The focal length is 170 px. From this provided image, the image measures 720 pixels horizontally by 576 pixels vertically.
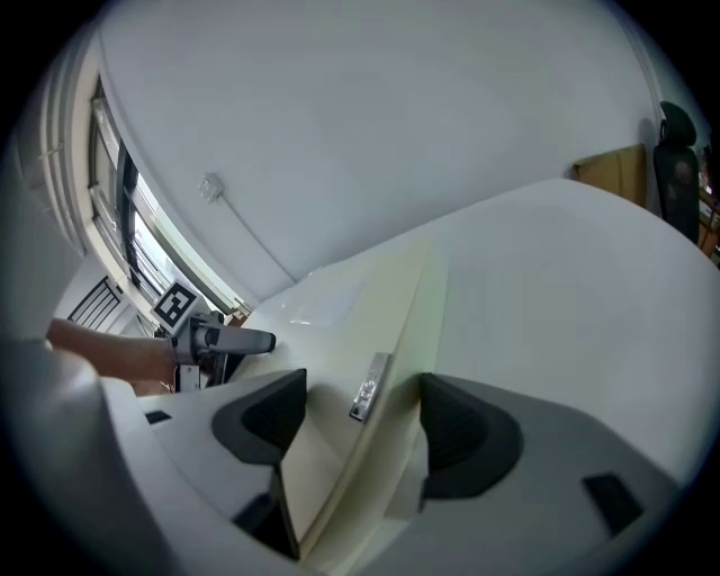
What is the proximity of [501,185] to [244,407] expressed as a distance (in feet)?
1.965

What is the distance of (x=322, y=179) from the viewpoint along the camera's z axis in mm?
429

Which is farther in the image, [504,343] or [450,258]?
[450,258]

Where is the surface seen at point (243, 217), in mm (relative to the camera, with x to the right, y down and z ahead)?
(-439, -259, 534)

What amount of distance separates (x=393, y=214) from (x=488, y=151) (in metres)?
0.312

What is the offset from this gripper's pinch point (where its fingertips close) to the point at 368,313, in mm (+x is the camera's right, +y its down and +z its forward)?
(12, -34, 13)

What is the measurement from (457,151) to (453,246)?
0.304m

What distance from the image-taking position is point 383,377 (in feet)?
0.265

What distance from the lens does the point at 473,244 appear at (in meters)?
0.217

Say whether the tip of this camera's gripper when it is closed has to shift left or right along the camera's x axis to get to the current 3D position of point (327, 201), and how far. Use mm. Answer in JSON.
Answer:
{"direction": "left", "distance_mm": 92}

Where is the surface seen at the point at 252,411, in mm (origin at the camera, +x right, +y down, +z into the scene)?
(-40, 45, 48)

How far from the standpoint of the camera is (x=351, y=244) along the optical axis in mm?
541

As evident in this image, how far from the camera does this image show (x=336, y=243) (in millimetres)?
548

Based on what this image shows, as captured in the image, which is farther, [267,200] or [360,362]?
[267,200]

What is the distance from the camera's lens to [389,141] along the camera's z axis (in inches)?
13.52

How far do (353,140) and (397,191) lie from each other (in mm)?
179

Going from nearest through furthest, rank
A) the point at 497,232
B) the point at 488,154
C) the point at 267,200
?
the point at 497,232 → the point at 488,154 → the point at 267,200

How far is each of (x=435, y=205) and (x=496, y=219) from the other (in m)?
0.229

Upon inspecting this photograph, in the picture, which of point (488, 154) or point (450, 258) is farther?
point (488, 154)

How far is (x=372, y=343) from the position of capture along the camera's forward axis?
101mm

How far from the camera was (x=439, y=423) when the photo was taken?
0.063m

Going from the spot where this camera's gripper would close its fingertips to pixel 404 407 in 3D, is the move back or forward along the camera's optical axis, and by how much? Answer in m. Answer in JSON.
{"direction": "back", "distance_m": 0.025}

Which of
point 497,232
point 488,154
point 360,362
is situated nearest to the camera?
point 360,362

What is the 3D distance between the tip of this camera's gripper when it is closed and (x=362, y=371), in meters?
0.017

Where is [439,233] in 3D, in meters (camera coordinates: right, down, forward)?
(0.145, -0.100, 0.292)

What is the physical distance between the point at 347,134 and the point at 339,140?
25 millimetres

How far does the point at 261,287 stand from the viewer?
738 millimetres
